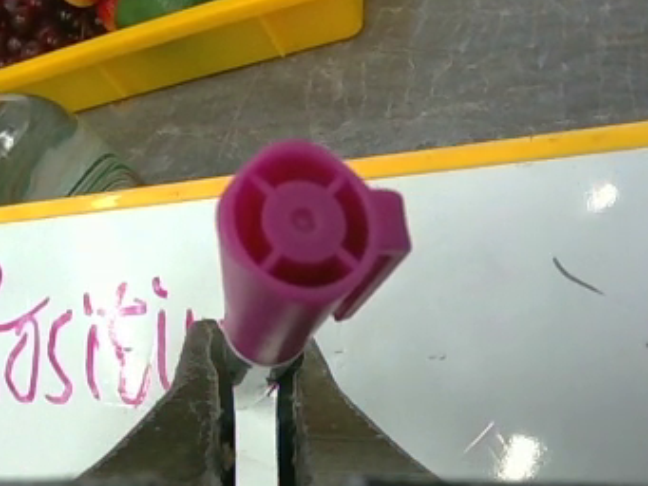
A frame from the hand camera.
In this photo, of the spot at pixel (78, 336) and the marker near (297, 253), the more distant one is the spot at pixel (78, 336).
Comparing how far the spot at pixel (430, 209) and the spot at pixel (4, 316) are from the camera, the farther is the spot at pixel (4, 316).
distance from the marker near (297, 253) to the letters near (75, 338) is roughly 7.6 in
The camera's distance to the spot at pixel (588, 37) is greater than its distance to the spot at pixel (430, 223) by 8.9 in.
